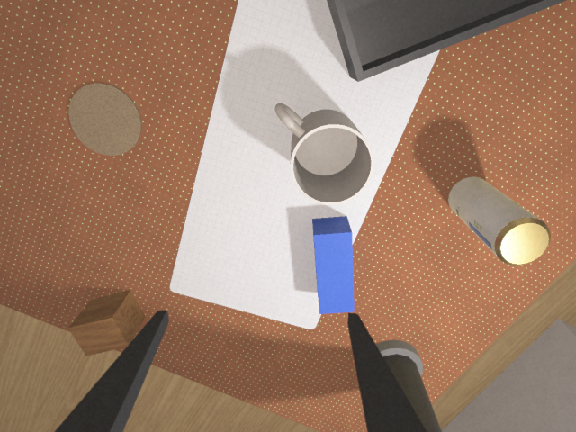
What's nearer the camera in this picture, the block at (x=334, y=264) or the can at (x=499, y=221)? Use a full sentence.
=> Checking the block at (x=334, y=264) against the can at (x=499, y=221), the one with less depth is the can.
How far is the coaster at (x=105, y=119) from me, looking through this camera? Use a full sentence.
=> The distance from the camera to the coaster at (x=105, y=119) is 460 millimetres.
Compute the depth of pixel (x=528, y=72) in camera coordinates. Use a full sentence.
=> The z-distance from the camera to pixel (x=528, y=72) is 435 millimetres.
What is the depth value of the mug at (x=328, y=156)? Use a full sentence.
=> Measured from the camera, the mug at (x=328, y=156) is 473 millimetres away.
